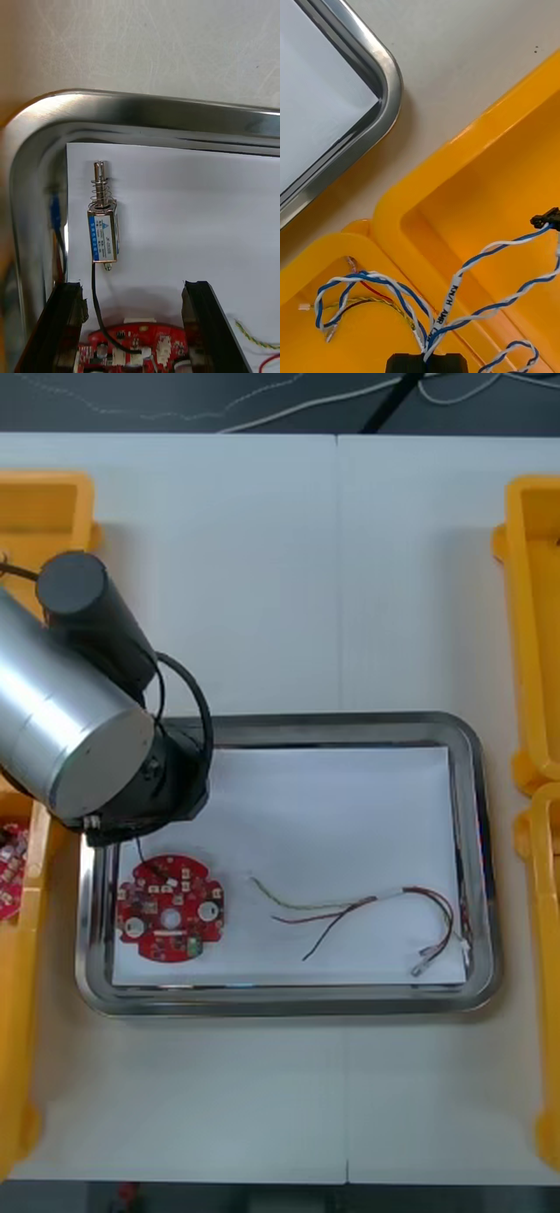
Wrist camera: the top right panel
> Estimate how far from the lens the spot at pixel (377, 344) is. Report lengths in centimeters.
~27.1 centimeters
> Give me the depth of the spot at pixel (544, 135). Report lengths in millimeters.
~247 millimeters
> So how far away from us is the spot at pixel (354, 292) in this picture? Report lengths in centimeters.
~26.7 centimeters
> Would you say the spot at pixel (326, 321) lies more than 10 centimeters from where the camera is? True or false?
True
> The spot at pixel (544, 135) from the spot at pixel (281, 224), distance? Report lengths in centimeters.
~19.7 centimeters
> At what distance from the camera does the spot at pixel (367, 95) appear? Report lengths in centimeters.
~24.6 centimeters
